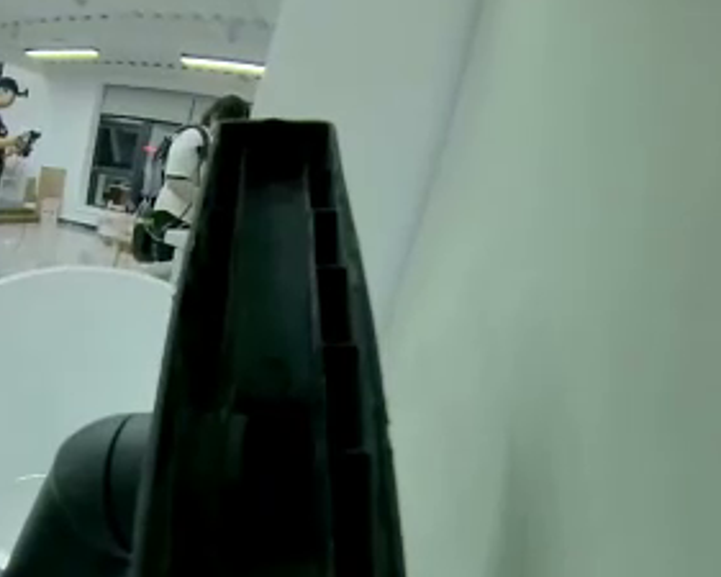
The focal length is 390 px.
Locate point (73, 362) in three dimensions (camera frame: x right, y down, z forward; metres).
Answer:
(-0.747, 0.160, 0.827)

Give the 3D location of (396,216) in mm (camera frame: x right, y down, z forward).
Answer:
(36, -72, 403)

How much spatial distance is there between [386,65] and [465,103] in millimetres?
93

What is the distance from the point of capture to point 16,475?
645 millimetres

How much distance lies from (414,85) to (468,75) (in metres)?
0.052

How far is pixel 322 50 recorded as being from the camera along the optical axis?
38.4 centimetres

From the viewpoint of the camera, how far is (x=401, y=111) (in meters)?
0.391

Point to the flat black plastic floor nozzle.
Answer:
(262,429)

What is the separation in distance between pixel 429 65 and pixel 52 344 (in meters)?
1.015

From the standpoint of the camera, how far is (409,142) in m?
0.394

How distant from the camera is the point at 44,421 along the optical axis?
746 mm

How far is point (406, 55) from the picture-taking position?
384 millimetres

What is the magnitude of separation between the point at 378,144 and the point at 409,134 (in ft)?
0.103

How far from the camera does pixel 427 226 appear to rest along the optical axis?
38.1 centimetres

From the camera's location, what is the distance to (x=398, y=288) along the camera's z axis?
1.360ft
